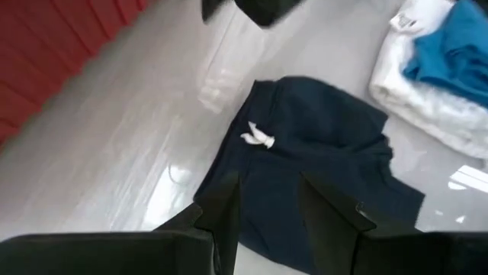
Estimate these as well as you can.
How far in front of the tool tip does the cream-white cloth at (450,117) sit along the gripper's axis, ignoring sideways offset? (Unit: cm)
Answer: It's 26.7 cm.
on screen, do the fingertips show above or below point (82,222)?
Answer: In the 2D image, the fingertips are above point (82,222).
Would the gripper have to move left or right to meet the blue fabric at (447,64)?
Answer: I'd say right.
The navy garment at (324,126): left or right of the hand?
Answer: Right, that's it.
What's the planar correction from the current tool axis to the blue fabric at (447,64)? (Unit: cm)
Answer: The gripper should go 29.1 cm right and 3.7 cm up.
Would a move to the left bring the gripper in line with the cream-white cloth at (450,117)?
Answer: no
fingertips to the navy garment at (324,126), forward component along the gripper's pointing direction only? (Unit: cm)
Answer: I'd say 24.5 cm.
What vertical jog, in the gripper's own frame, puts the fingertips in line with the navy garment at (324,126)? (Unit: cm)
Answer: It's 4.8 cm down.
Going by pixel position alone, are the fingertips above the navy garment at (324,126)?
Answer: No.
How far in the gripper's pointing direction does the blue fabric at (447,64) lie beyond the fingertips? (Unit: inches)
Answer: Around 11.3 in forward.
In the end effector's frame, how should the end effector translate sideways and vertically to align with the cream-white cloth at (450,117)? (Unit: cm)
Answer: Go 30.0 cm right and 3.9 cm down.
